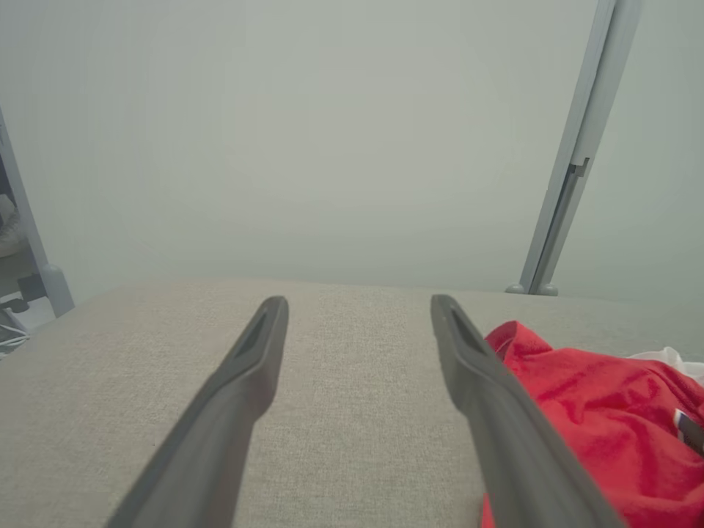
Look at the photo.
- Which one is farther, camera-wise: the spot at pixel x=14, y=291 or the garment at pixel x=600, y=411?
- the spot at pixel x=14, y=291
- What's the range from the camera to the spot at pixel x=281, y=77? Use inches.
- 23 in
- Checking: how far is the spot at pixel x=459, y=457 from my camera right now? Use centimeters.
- 22 cm
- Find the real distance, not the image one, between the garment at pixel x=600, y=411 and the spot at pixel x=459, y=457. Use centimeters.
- 10 cm
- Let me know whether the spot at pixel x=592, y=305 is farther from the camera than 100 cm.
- no
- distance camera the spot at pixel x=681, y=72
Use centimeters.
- 57 cm
